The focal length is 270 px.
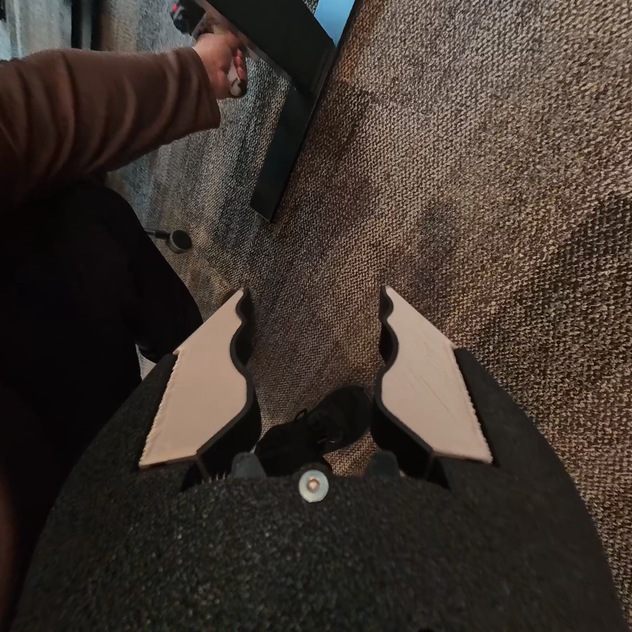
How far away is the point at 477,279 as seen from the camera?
407 mm

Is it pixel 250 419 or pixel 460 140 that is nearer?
pixel 250 419

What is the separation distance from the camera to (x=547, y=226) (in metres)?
0.353

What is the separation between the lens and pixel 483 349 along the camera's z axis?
1.368 ft

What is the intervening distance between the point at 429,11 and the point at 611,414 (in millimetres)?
616

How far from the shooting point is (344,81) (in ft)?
1.552

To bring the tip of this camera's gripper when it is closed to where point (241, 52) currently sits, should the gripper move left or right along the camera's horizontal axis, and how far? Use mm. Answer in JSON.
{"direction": "left", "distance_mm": 134}

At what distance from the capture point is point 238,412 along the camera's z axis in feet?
0.229

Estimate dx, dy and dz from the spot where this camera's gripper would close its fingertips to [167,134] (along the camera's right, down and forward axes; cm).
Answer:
(-22.6, -26.2, 25.2)

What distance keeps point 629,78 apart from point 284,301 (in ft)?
1.937

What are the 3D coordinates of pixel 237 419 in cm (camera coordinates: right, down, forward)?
(-2.0, 2.7, 6.8)

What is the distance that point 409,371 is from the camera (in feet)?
0.274

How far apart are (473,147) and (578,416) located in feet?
1.331

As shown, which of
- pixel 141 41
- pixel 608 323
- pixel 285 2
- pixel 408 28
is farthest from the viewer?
pixel 141 41

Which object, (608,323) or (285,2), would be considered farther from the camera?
(285,2)

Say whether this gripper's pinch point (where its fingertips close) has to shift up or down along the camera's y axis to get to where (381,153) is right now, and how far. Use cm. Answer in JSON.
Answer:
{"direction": "up", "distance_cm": 26.7}

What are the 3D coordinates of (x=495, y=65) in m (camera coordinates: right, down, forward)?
(0.242, -0.336, 0.357)

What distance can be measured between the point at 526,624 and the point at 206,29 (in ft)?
2.326

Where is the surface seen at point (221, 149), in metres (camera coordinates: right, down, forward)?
(-0.240, -0.422, 0.673)

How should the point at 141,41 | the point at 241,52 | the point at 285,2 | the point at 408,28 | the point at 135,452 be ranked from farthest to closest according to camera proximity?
the point at 141,41 → the point at 241,52 → the point at 408,28 → the point at 285,2 → the point at 135,452

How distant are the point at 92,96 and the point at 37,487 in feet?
1.325

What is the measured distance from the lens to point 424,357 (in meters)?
0.089

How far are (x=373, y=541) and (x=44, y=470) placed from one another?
13.50 inches

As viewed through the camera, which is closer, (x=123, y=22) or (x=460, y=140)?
(x=460, y=140)

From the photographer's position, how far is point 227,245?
2.358ft

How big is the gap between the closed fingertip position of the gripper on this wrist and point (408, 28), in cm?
51.6

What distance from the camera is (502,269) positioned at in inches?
15.26
